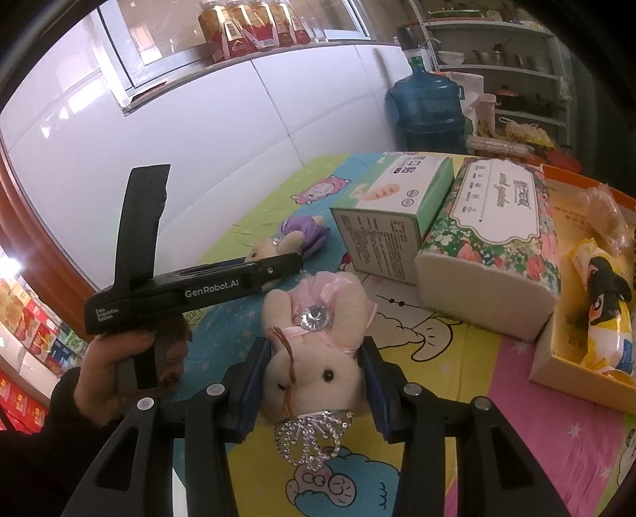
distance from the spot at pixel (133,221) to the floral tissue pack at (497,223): 8.3 inches.
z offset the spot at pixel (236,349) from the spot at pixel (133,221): 3.1 inches.
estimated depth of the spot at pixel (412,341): 5.6 inches.
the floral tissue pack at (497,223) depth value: 4.0 inches.
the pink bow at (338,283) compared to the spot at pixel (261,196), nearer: The pink bow at (338,283).
